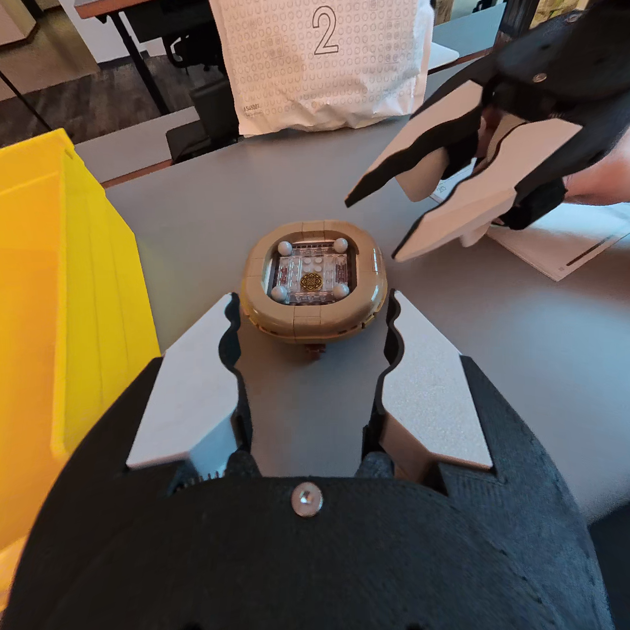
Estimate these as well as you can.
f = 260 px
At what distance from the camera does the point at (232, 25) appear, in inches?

about 11.8 in

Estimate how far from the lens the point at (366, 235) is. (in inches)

about 7.3 in

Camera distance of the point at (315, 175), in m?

about 0.318 m

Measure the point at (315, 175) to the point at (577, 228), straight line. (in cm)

about 26.0 cm

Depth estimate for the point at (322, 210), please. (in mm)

about 284 mm

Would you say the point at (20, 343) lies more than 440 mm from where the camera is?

no

